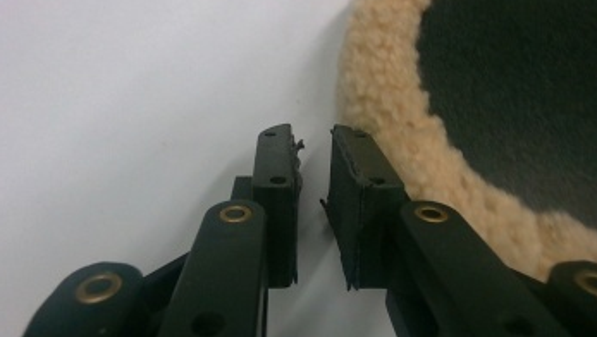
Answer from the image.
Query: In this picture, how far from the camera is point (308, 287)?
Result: 10.7 centimetres
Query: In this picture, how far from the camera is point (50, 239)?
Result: 10.7 centimetres
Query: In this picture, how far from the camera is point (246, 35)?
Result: 13.6 centimetres
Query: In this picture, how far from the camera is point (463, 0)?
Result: 13.4 centimetres
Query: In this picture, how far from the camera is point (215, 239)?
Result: 6.8 centimetres
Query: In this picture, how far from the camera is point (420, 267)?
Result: 6.4 centimetres
